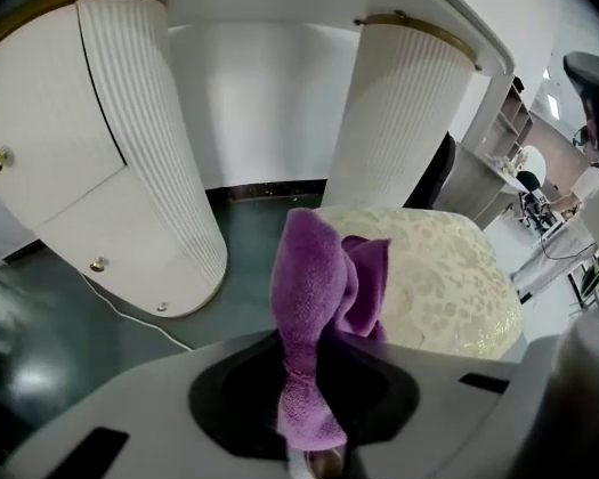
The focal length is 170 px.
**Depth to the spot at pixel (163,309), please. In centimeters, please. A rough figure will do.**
About 37 cm

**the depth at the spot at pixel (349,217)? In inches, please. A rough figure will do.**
About 8 in

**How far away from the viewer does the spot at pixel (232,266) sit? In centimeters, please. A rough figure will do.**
About 60 cm

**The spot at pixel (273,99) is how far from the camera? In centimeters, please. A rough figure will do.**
About 53 cm

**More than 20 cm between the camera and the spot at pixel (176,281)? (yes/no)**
Yes

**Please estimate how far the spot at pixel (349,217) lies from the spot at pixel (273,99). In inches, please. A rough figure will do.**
About 24 in

